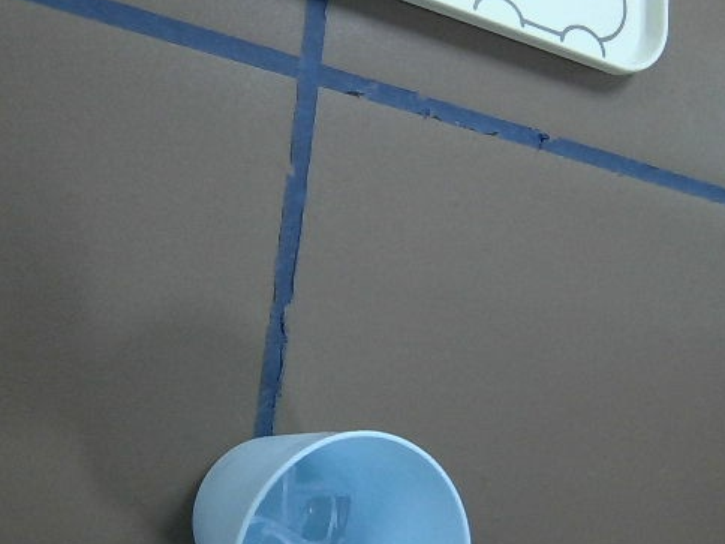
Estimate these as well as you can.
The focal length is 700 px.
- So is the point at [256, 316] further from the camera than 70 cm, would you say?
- No
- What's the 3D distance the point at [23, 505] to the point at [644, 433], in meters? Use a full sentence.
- The distance from the point at [23, 505] to the point at [644, 433] is 0.292 m.
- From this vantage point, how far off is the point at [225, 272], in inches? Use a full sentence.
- The point at [225, 272] lies at roughly 10.7 in from the camera.
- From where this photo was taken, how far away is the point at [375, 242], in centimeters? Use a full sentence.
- The point at [375, 242] is at a depth of 30.3 cm.
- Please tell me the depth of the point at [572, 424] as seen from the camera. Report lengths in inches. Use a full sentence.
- The range from the camera to the point at [572, 424] is 13.5 in.
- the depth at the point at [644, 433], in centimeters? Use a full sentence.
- Looking through the camera, the point at [644, 433] is about 36.3 cm away.
